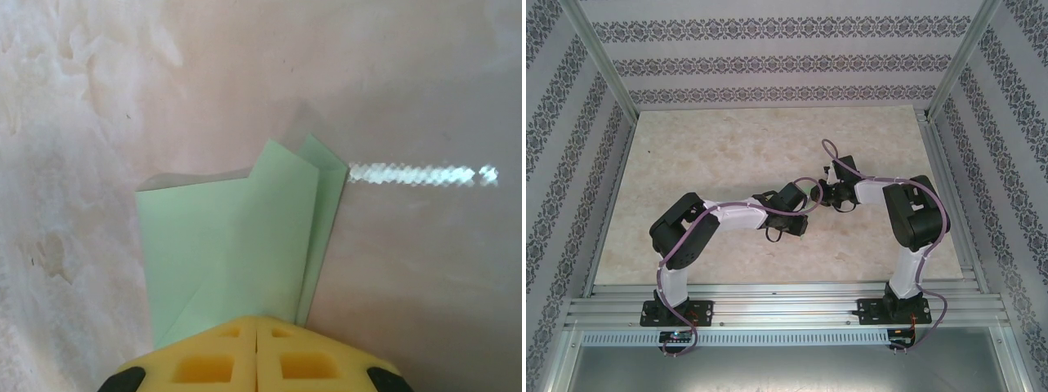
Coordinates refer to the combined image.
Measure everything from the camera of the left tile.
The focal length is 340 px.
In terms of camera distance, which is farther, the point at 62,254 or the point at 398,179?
the point at 62,254

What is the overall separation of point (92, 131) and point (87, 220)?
4.1 centimetres

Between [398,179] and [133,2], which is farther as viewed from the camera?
[133,2]

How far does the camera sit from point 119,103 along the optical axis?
0.403ft

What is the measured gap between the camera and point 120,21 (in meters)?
0.116

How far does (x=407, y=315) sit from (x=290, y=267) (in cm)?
2.8

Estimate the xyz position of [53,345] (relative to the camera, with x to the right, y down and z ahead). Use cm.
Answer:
(-12.8, 9.3, 20.7)

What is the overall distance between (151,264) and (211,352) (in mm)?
62

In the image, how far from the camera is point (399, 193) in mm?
67

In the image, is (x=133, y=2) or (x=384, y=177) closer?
(x=384, y=177)

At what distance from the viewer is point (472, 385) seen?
0.064 metres

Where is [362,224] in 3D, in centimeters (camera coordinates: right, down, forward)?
(2.2, 0.6, 7.3)

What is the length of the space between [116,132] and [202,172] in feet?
0.157

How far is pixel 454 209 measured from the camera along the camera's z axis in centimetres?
6.2

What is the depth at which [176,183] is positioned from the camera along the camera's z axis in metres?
0.109

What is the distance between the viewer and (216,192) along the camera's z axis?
0.317 ft

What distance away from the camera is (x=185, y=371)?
68mm
